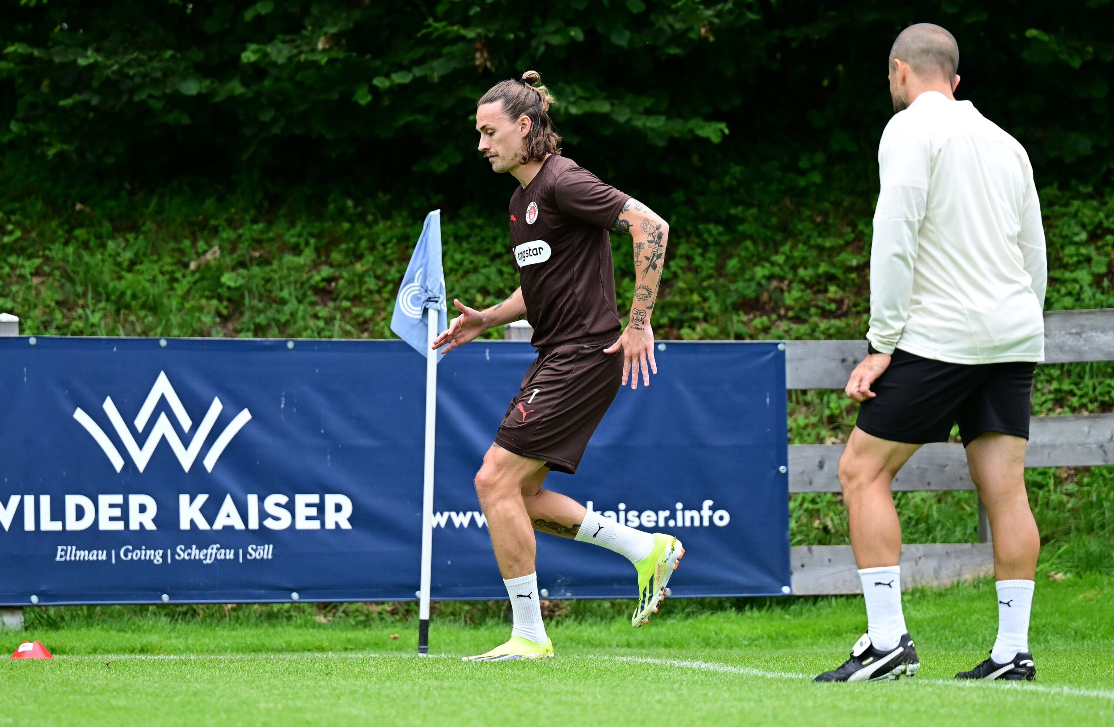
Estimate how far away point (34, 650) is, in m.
10.336
